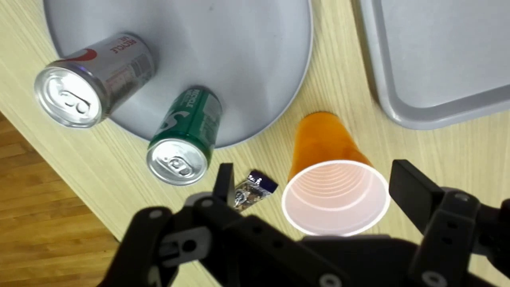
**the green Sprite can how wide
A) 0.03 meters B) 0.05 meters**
B

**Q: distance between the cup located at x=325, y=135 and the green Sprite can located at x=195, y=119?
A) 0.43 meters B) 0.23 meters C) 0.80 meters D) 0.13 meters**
D

